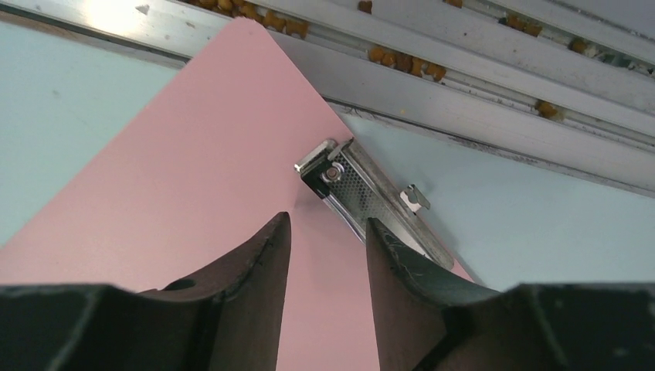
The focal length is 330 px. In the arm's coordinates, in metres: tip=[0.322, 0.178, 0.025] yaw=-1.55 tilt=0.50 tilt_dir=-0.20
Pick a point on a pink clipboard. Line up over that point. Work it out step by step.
Pink clipboard: at (191, 178)
Going straight down, the gripper lands at: (322, 213)
Error right in the image ≈ -0.059 m
Error up in the image ≈ 0.020 m
Image right, in the arm's axes = (cos(yaw), sin(yaw)) = (cos(-1.55), sin(-1.55)) = (0.021, -1.000)
Image up, in the arm's axes = (-sin(yaw), cos(yaw)) = (1.000, 0.021)
Move = error right × image right + error up × image up = -0.059 × (0.021, -1.000) + 0.020 × (1.000, 0.021) = (0.019, 0.059) m
Target = tip + move = (0.322, 0.178) + (0.019, 0.059) = (0.341, 0.237) m
Distance to move = √(0.019² + 0.059²) = 0.062 m
Lined up already (within 0.02 m)? 0.062 ≥ 0.02, so no
